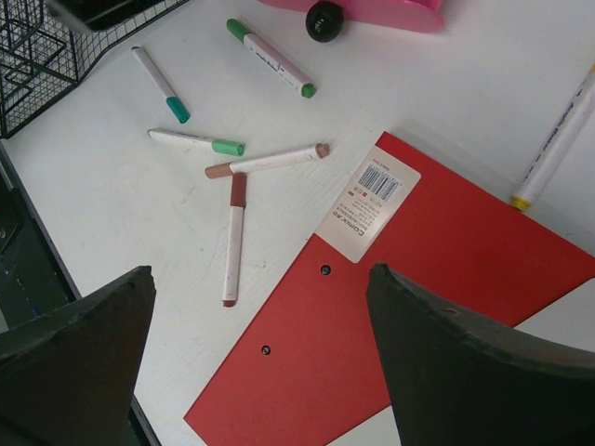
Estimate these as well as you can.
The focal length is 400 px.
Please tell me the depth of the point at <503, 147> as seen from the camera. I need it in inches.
About 11.2 inches

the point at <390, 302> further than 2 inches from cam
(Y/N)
Y

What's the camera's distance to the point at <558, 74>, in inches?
About 10.8 inches

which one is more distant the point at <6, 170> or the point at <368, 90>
The point at <6, 170>

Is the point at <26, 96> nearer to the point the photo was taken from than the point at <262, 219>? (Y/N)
N

